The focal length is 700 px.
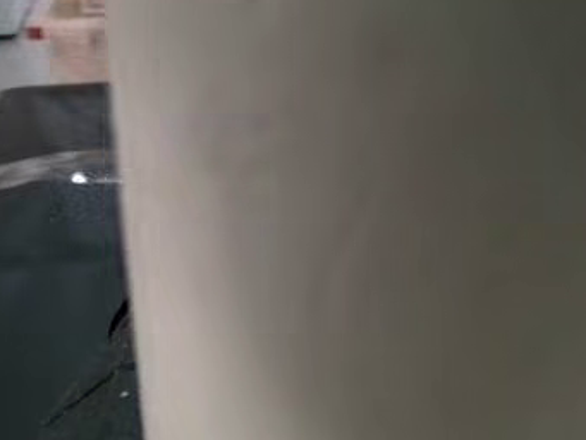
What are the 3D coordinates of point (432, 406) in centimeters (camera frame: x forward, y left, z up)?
(5.6, -1.1, -1.5)

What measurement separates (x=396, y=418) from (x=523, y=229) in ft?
0.062

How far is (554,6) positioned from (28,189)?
1.530ft

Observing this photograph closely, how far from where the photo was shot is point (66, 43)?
0.895 m

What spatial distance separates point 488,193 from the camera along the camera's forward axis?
48mm

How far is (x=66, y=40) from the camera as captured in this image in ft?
2.931

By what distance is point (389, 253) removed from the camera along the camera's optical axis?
5.1 centimetres

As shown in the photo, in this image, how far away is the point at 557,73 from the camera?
45mm

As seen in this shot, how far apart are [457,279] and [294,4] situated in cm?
2.3

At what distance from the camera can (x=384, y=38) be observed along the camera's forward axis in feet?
0.149

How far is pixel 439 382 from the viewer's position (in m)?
0.055

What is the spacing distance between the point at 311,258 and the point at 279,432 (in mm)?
17

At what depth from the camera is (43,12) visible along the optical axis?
937 millimetres

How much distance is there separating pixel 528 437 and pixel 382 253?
0.020 metres

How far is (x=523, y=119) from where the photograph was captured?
0.046 meters

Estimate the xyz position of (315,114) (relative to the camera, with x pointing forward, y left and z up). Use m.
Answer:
(0.048, -0.002, 0.007)

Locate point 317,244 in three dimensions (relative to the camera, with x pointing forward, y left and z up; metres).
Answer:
(0.052, -0.002, -0.002)
